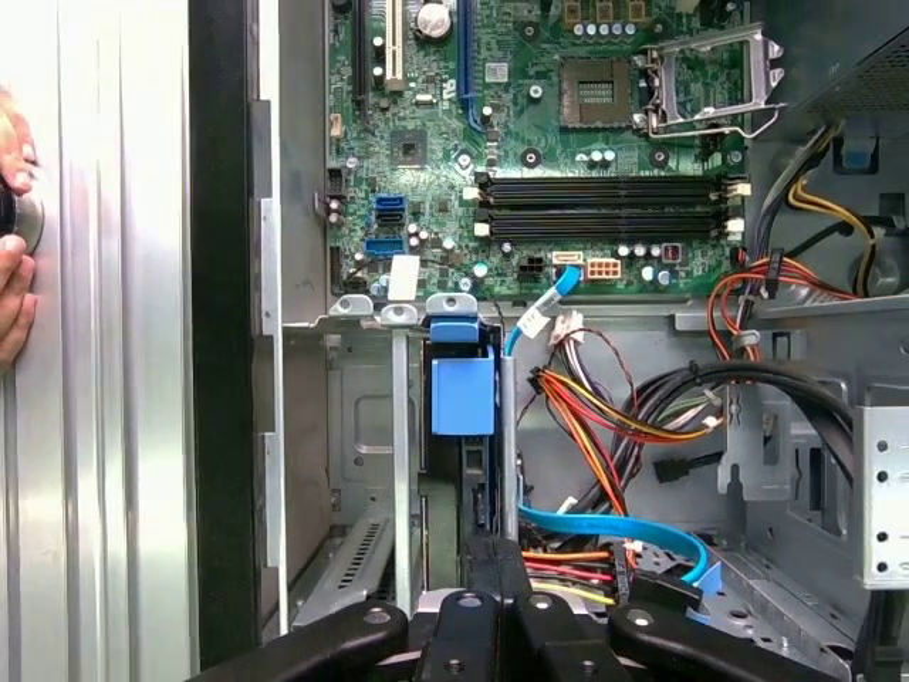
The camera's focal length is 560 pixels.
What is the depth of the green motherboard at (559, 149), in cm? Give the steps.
Physical span ≈ 24.2 cm
Edges: (328, 149), (744, 149)
Apparent span = 744 - 328 = 416 px
Distance = focal length · physical span / apparent span = 560 · 24.2 / 416 = 32.6 cm
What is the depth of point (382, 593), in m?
0.240
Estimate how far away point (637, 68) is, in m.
0.324
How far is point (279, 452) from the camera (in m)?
0.183
